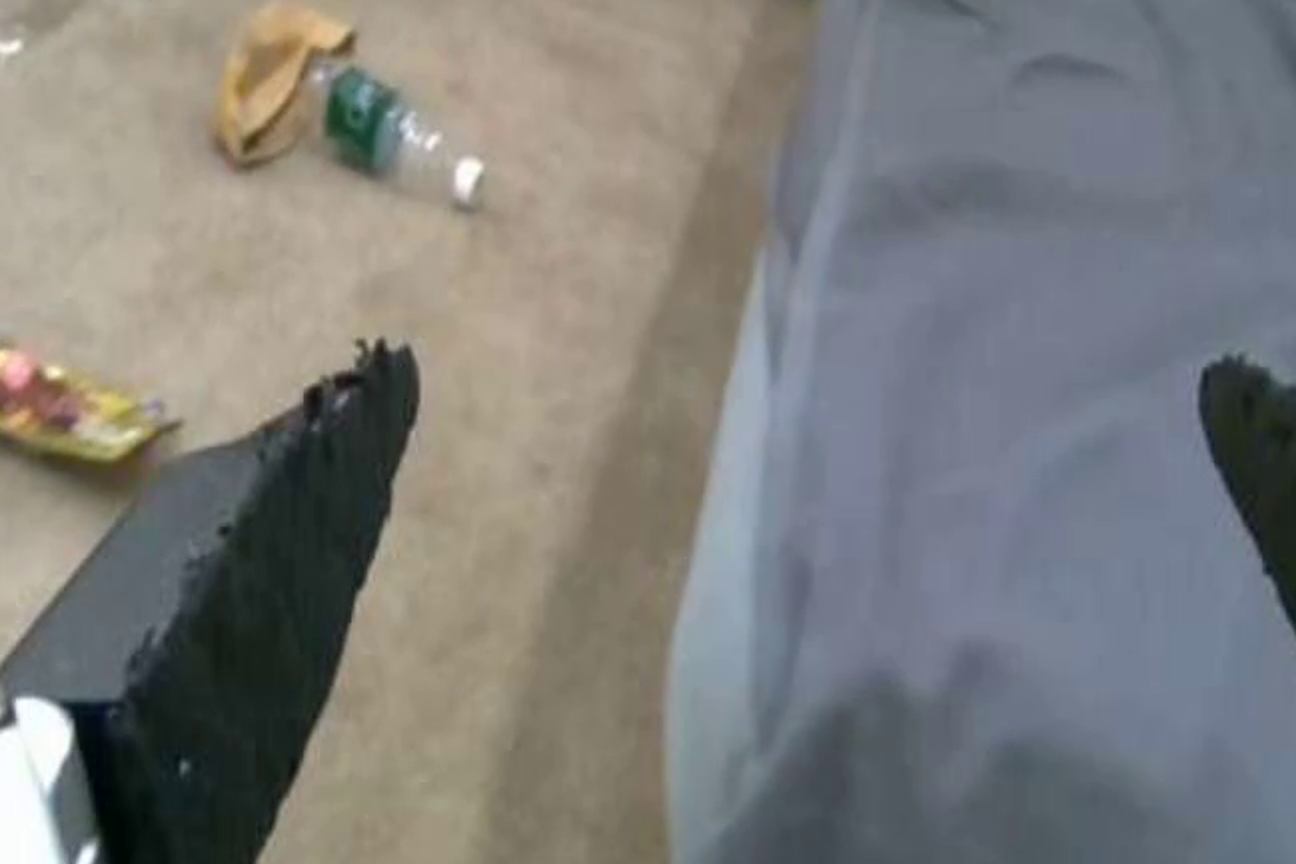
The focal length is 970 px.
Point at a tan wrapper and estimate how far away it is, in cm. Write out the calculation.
Location: (286, 30)
Edge pixels: (229, 158), (312, 11)
Apparent span = √((312 - 229)² + (158 - 11)²) = 169 px
True span ≈ 17.0 cm
Depth = focal length × true span / apparent span = 970 × 17.0 / 169 = 97.6 cm
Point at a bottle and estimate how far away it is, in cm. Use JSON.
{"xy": [378, 136], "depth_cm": 91.5}
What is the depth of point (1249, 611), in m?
0.271
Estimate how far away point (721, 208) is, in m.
1.084
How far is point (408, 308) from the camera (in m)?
0.817
